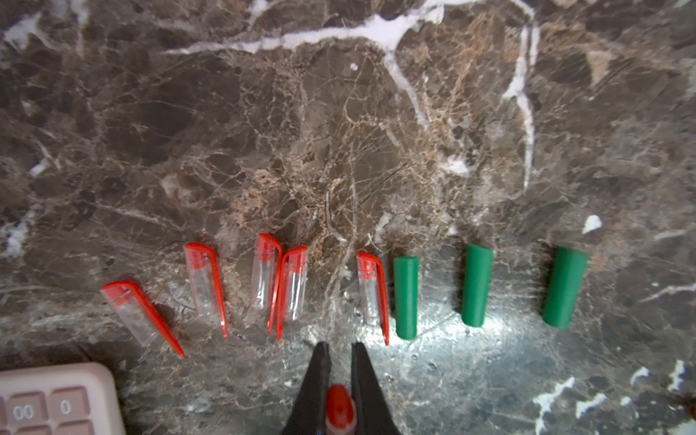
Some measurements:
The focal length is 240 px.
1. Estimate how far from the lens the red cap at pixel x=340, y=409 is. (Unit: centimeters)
About 7.0 centimetres.
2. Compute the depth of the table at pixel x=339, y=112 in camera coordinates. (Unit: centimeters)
About 11.8 centimetres.
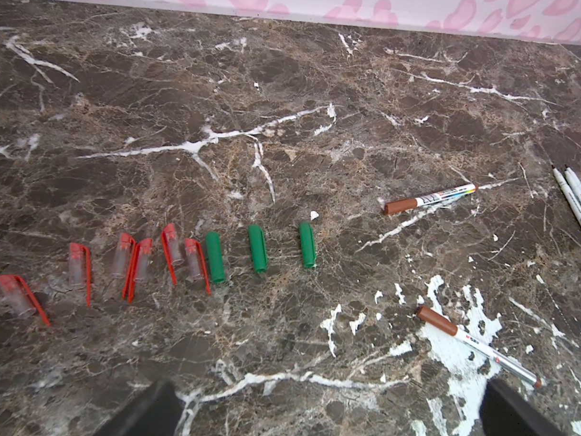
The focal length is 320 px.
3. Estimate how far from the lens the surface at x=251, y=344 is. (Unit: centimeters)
About 28.1 centimetres.
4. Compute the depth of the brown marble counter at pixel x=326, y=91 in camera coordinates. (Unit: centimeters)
About 41.7 centimetres.
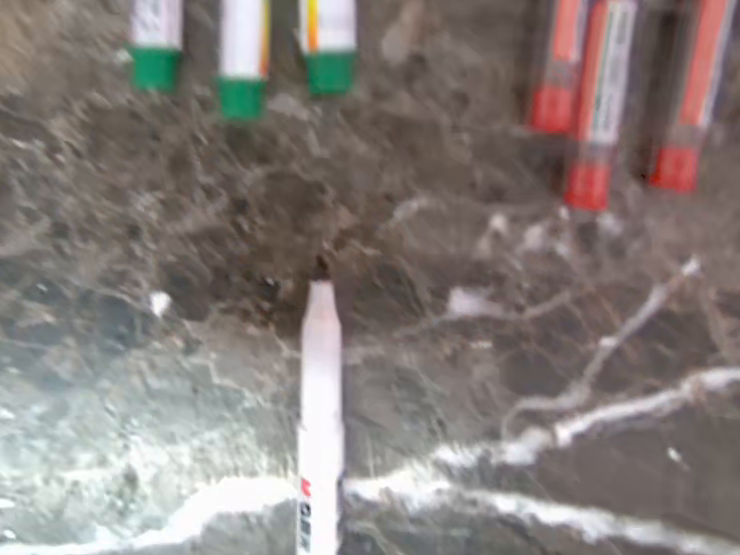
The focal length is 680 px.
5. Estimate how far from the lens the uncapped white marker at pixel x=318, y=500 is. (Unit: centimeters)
About 16.0 centimetres.
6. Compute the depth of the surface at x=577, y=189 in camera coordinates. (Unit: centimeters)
About 14.8 centimetres.
